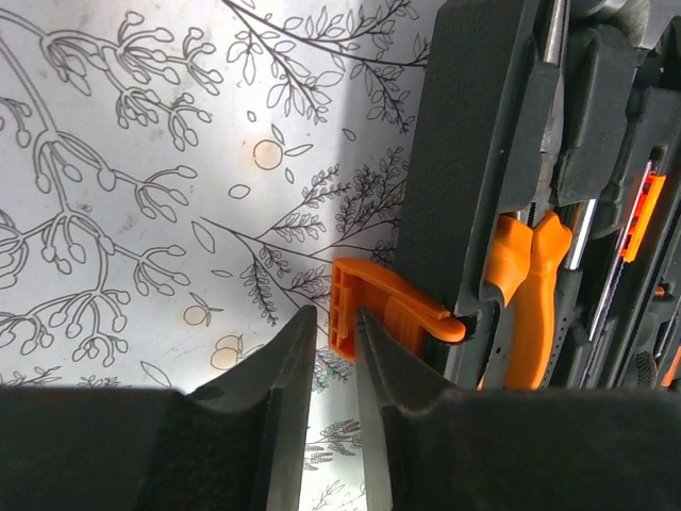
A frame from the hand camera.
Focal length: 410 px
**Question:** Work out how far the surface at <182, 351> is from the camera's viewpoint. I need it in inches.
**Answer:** Looks like 5.2in.

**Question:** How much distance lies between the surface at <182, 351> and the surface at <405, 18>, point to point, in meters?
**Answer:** roughly 0.125m

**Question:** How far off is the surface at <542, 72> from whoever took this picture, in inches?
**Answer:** 4.3in, roughly.

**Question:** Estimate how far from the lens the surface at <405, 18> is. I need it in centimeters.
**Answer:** 12.6cm.

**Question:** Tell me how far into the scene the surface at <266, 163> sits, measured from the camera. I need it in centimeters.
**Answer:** It's roughly 12.2cm from the lens.

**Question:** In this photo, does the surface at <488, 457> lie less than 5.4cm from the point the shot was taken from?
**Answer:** Yes

